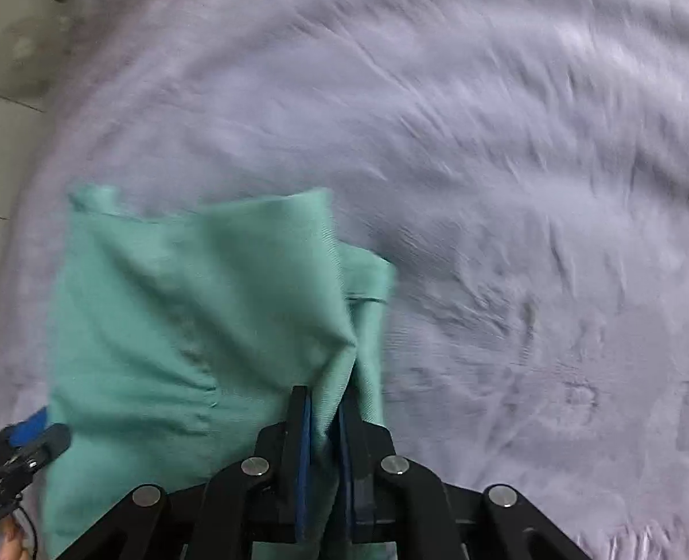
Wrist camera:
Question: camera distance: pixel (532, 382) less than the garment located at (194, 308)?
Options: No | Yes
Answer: Yes

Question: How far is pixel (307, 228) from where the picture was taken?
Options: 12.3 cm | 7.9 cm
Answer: 12.3 cm

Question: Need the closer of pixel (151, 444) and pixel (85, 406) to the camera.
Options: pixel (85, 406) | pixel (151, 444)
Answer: pixel (151, 444)

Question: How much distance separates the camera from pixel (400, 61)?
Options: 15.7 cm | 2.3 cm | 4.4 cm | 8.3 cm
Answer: 15.7 cm

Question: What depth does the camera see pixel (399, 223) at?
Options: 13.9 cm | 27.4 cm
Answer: 13.9 cm

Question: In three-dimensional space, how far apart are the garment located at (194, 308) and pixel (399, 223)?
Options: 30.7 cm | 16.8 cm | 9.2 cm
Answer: 9.2 cm

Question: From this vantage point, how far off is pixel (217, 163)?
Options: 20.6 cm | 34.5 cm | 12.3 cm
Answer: 20.6 cm

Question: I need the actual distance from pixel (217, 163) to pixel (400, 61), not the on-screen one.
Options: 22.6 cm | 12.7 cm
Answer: 12.7 cm

